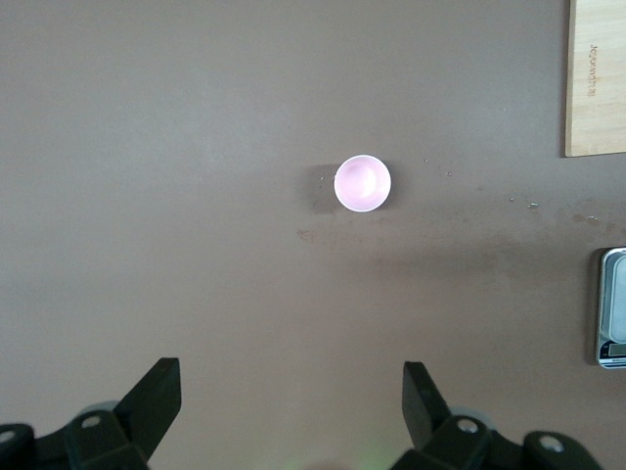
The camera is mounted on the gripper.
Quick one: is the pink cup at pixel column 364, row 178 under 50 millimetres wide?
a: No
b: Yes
a
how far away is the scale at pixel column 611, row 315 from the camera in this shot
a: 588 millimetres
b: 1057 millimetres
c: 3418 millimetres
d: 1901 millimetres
a
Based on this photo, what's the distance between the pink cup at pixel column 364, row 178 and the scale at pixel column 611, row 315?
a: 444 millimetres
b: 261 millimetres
a
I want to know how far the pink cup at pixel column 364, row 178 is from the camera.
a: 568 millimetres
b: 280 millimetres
a
